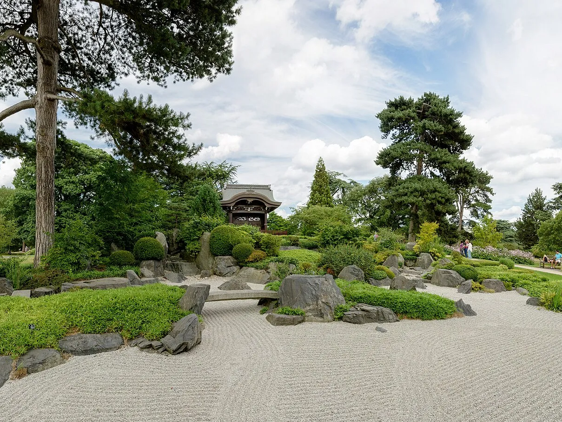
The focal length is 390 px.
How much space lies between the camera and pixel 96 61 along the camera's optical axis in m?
12.8

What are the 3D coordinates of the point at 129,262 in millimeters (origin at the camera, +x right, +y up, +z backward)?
(-5165, -1736, -13036)

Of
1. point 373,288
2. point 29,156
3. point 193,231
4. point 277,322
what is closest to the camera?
point 277,322

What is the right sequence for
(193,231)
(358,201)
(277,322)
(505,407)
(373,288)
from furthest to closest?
(358,201) → (193,231) → (373,288) → (277,322) → (505,407)

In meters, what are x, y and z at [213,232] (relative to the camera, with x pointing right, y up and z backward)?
(-2.61, -0.84, -14.85)

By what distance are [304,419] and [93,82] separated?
43.1ft

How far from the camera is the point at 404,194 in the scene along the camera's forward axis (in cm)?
2495

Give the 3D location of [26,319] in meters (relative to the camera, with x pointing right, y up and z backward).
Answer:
(-3.68, -1.57, -5.46)

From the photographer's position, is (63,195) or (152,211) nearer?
(152,211)

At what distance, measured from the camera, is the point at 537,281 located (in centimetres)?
1292

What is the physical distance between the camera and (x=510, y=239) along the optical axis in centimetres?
3655

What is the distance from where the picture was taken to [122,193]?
13373 mm

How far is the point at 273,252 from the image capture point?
1503cm

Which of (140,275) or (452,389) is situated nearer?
(452,389)

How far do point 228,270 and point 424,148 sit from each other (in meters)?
17.0

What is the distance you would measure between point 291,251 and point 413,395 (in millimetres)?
11791

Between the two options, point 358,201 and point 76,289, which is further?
point 358,201

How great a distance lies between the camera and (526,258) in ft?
70.3

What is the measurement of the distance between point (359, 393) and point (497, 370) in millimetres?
1970

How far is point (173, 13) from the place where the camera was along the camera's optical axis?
11.1m

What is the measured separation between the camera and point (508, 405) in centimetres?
406

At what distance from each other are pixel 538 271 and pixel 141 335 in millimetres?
17174

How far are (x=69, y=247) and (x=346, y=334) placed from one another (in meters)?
8.27
